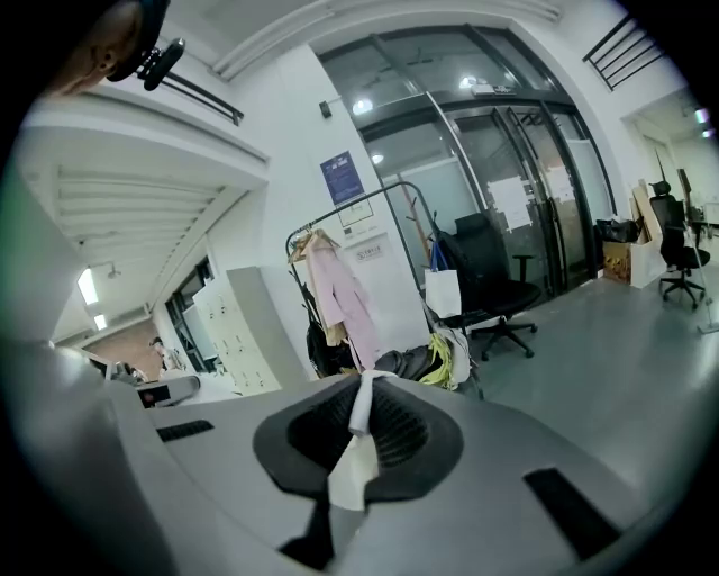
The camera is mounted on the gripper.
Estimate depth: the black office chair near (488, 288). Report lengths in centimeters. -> 139.5 cm
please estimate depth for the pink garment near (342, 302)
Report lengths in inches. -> 42.9 in
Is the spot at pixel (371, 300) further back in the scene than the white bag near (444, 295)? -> yep
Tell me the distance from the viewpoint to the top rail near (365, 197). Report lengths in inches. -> 40.5 in
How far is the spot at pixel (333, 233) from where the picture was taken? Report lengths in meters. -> 1.530 m
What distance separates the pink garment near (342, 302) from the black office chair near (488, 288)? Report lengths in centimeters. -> 135.1 cm
